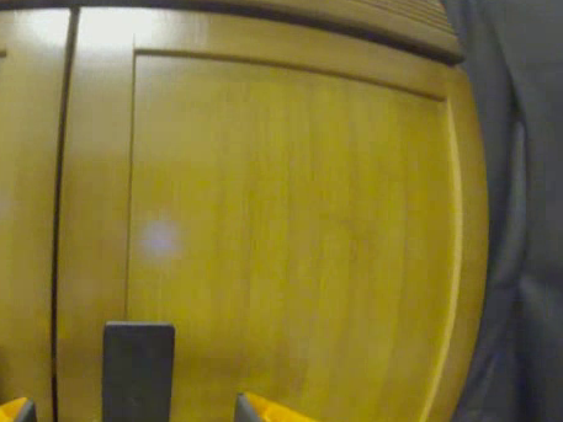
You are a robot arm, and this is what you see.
**Need depth of the surface at (186,99) from the camera.
A) 19.1 cm
B) 28.6 cm**
A) 19.1 cm

**Which is farther from the spot the photo was taken from, the surface at (298,166) or the surface at (102,151)?
A) the surface at (298,166)
B) the surface at (102,151)**
A) the surface at (298,166)

**In this picture, how far from the camera is the surface at (6,263)?
A) 14.6 cm
B) 8.8 cm**
A) 14.6 cm

